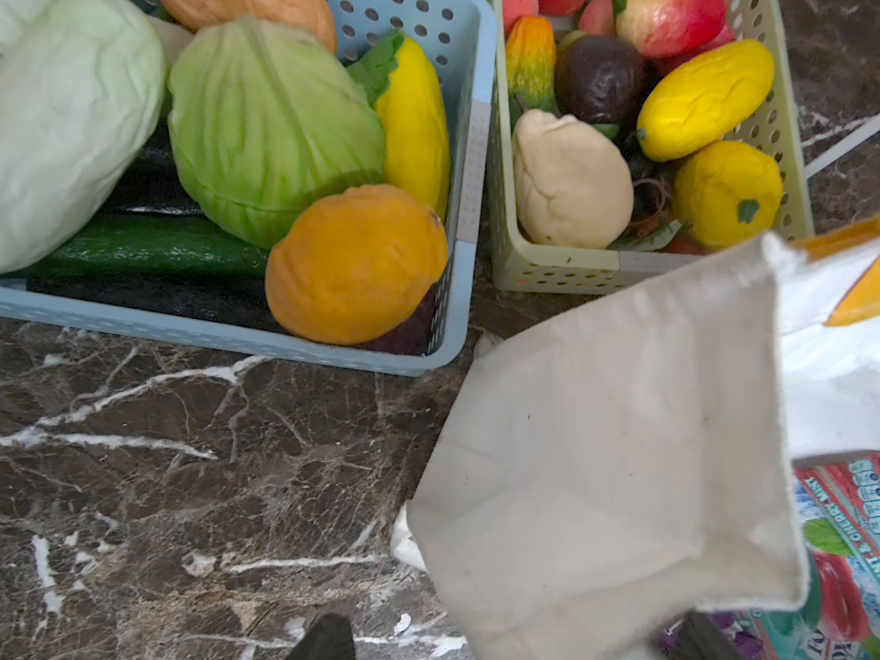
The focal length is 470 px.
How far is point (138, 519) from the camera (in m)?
0.261
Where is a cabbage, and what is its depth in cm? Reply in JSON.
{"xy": [267, 126], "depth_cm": 20.1}
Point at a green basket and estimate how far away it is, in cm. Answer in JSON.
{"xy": [571, 267], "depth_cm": 26.2}
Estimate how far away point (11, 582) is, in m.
0.243
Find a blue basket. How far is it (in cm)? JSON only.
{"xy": [470, 142], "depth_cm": 25.5}
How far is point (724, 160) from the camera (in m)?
0.302
